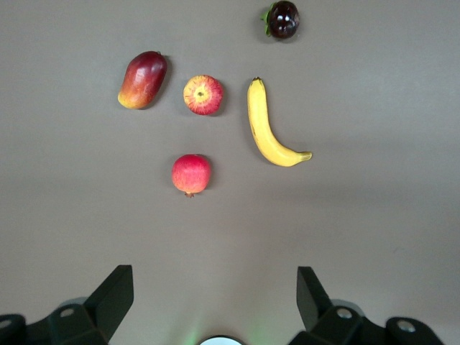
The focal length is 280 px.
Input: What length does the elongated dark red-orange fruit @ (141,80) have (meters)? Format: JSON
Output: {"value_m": 0.115}
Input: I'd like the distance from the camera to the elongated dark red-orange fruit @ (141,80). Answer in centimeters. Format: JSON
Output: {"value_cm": 50.8}
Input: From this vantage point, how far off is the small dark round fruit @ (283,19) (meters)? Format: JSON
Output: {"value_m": 0.476}
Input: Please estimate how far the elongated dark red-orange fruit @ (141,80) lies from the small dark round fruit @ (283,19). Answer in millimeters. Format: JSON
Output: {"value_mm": 272}
